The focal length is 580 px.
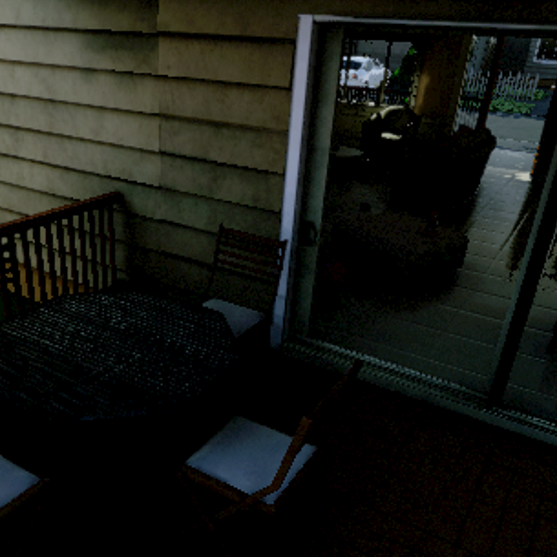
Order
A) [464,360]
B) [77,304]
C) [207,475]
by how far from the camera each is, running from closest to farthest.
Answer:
[207,475] → [77,304] → [464,360]

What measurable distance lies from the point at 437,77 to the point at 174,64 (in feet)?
26.1

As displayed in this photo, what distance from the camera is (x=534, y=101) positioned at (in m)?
27.5

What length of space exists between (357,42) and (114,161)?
3055cm

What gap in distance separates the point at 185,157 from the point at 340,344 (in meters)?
1.75

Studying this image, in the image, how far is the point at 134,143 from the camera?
4.26 metres

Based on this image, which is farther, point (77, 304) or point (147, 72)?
point (147, 72)

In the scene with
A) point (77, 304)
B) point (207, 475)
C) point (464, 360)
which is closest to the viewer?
point (207, 475)

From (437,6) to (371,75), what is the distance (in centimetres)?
2554

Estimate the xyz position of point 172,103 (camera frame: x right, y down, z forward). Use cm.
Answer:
(-74, -116, 401)

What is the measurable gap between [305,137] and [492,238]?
406cm

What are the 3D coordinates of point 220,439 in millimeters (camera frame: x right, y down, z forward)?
(-257, 690, 2423)

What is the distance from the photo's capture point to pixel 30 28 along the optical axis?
4.41m

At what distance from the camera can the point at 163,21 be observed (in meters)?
3.85

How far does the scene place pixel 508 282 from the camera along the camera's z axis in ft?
19.0

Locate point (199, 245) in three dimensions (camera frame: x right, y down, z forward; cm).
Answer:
(-59, -23, 427)

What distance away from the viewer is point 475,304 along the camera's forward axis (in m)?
5.25

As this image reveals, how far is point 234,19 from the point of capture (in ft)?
11.9

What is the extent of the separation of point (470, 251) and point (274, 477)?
5.06 m

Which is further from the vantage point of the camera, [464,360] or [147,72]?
[464,360]

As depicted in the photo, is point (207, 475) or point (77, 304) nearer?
point (207, 475)

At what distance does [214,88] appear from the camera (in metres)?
3.83

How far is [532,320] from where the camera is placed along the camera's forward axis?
5025 mm
